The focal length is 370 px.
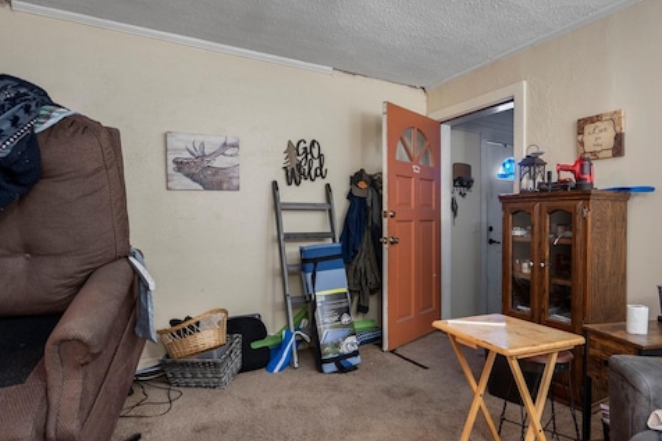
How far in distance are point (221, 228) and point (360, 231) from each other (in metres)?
1.09

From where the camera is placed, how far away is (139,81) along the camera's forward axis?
259 cm

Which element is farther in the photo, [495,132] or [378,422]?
[495,132]

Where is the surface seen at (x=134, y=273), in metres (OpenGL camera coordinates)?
(-0.86, -0.24, -1.74)

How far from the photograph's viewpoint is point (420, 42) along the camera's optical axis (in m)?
2.57

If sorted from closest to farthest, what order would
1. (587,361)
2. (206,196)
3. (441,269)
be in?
(587,361), (206,196), (441,269)

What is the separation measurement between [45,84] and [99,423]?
2.05m

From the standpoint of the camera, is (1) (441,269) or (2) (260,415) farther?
(1) (441,269)

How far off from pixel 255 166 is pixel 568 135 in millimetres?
2196

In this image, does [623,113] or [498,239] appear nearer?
[623,113]

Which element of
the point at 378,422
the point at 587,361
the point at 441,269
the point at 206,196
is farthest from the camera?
the point at 441,269

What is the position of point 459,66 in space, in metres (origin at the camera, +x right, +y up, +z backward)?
(1.06, 1.25, -2.95)

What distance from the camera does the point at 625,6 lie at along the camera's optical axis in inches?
77.8

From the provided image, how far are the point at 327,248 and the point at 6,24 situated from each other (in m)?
2.30

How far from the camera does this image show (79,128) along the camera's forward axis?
1700mm

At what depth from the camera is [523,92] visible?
8.36 ft

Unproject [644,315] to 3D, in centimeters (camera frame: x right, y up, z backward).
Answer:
(130, -39, -143)

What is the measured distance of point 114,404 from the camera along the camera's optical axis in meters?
1.48

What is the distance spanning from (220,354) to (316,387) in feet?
2.09

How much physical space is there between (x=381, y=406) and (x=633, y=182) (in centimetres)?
189

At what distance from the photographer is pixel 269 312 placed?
2.97m

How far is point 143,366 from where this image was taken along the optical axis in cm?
260

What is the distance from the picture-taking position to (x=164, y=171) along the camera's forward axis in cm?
267
